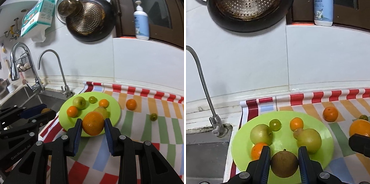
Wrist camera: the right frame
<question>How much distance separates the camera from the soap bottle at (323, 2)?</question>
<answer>32.5 cm</answer>
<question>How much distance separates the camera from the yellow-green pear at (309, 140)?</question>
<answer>23.5 cm</answer>
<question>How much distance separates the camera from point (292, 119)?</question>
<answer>31.4 cm</answer>
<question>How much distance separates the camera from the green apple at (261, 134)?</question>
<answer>25.9 cm</answer>
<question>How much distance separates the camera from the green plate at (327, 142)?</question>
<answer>25.8 cm</answer>
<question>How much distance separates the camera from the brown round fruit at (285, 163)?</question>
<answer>10.2 cm</answer>
